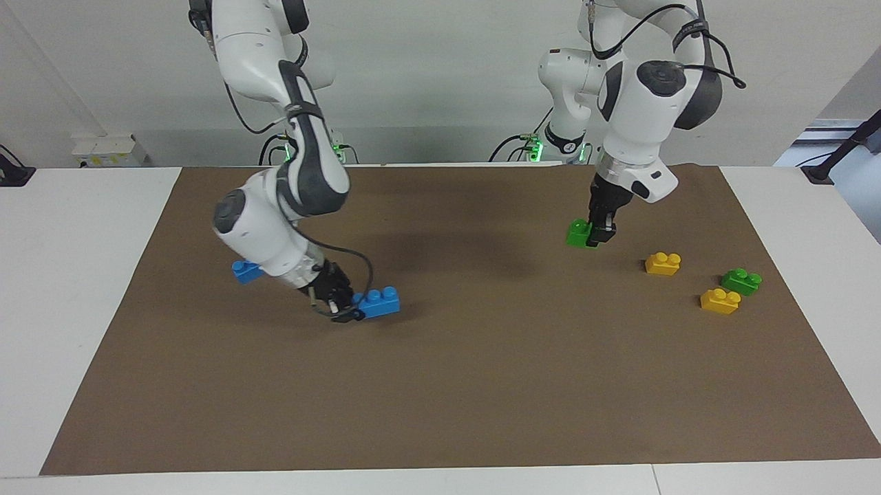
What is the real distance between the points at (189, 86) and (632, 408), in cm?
188.6
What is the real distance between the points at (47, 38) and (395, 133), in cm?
128.3
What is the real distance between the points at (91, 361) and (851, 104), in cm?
315.5
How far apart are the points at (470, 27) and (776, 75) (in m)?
1.316
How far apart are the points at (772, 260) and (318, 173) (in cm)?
112.9
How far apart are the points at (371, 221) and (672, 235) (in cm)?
79.0
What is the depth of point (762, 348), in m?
0.936
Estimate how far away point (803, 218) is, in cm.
116.4
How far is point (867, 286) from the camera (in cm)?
104.3
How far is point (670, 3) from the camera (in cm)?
71.3
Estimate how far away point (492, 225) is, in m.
1.117
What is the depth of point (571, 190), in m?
1.191
